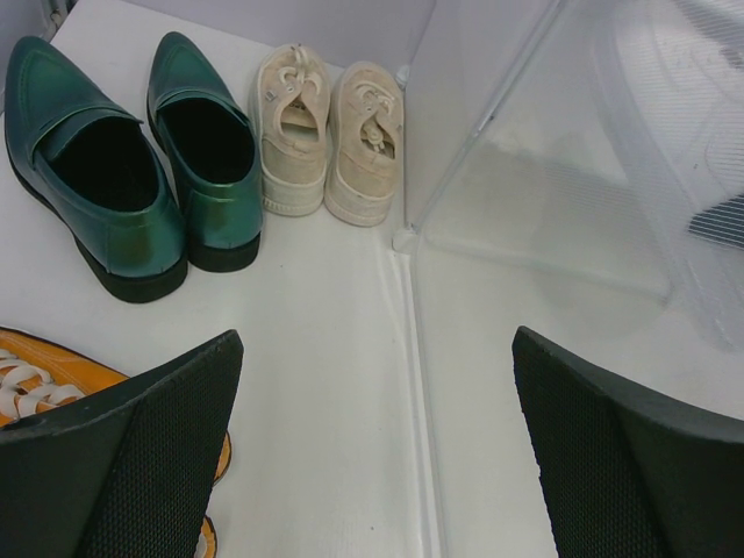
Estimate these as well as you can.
**Question:** Would you be wrong to say the dark green shoe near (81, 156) is in neither the centre nor the left of the picture?
**Answer:** Yes

**Question:** Looking from the camera, should the label 'the white sneaker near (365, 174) is on the right of the dark green shoe' be rejected?
**Answer:** No

